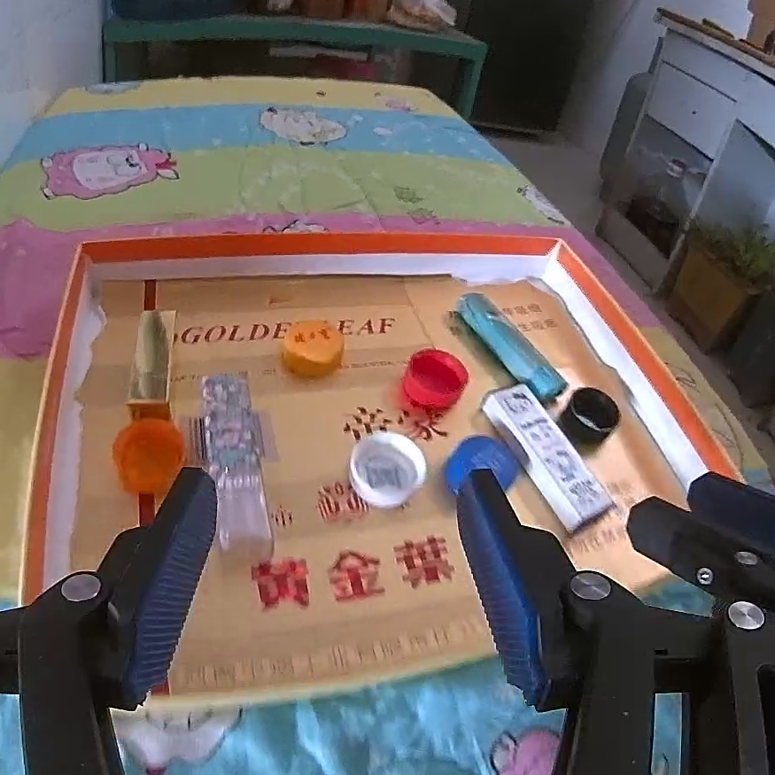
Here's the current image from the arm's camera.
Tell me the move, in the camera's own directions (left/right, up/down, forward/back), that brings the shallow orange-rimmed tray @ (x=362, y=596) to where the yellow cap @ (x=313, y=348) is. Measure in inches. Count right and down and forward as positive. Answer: (-0.8, -3.5, +3.1)
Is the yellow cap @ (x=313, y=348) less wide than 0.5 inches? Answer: no
